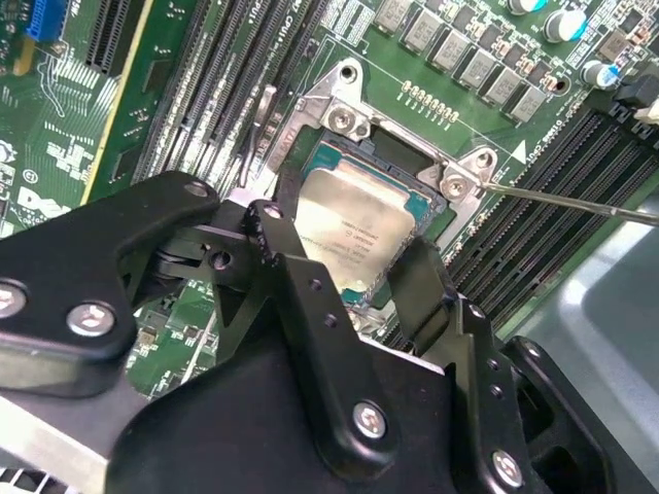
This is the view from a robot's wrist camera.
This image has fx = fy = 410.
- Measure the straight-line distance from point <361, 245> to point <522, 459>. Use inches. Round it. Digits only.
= 4
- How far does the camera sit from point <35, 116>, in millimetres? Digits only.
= 138
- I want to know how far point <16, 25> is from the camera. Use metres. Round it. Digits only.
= 0.11
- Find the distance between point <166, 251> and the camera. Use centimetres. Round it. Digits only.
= 10
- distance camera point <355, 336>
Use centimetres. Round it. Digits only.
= 8
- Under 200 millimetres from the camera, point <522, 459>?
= Yes
